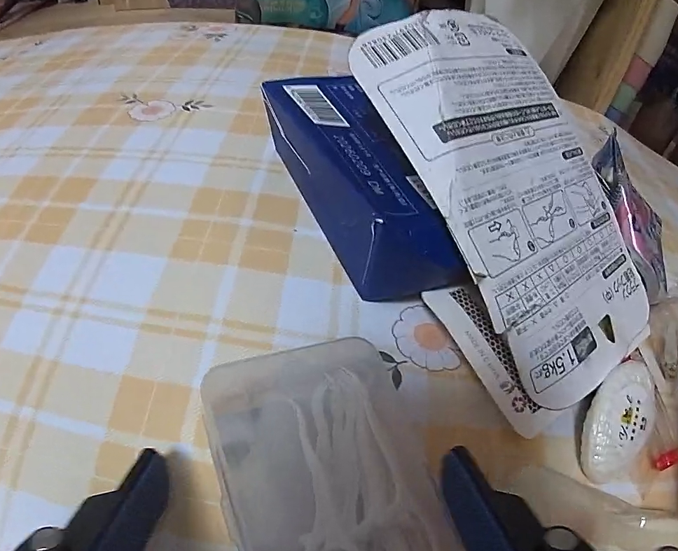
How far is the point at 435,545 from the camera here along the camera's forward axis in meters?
0.110

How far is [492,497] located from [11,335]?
169 millimetres

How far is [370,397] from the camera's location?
0.140m

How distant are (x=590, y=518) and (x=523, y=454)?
37mm

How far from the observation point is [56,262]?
0.154 m

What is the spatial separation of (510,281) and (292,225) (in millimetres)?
96

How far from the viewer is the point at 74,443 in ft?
0.359

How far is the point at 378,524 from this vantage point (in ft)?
0.368

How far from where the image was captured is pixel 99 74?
280 mm

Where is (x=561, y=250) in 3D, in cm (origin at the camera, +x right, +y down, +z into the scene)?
(9.1, -1.3, 16.1)

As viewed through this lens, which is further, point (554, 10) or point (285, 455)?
point (554, 10)

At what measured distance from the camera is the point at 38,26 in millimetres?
484

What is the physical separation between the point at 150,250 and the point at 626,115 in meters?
0.603

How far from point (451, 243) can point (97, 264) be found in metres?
0.138

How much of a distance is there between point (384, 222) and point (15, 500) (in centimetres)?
15.1

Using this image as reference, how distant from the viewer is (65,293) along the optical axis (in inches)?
5.71

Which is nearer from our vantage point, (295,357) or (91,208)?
(295,357)

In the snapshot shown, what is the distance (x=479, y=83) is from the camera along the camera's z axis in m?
0.159

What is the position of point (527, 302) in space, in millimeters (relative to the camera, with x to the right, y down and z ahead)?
(67, 8, 144)

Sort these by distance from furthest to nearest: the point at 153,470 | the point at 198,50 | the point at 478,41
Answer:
the point at 198,50
the point at 478,41
the point at 153,470

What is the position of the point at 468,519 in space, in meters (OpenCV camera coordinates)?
(0.033, 0.057, 0.088)

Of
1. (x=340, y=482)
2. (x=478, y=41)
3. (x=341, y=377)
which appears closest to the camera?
(x=340, y=482)

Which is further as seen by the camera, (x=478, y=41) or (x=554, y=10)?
(x=554, y=10)
